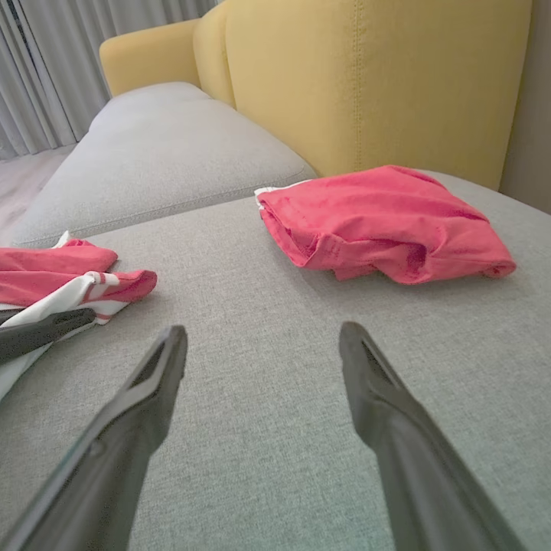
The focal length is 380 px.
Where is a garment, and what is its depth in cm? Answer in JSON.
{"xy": [360, 223], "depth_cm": 24.5}
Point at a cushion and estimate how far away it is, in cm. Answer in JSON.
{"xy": [170, 158], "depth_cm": 71.4}
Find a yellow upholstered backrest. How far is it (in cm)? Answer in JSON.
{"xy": [374, 79], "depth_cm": 53.3}
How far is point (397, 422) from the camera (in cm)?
7.5
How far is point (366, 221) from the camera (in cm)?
24.5
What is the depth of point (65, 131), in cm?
326.4
